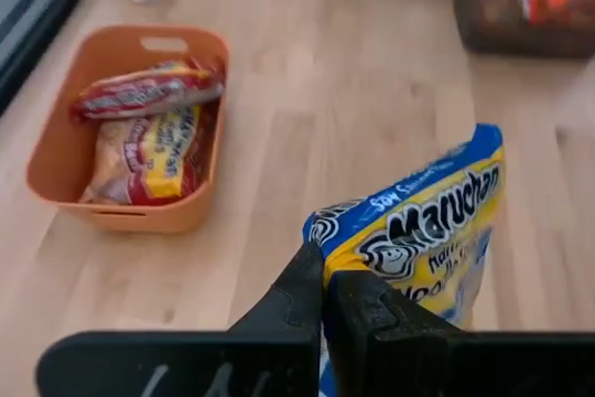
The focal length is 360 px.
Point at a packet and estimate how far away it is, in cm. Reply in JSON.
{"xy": [182, 83], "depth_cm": 30.6}
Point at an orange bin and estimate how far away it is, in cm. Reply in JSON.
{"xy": [116, 53], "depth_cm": 36.4}
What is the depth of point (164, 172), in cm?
31.0
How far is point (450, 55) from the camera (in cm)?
47.2
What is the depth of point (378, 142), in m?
0.40
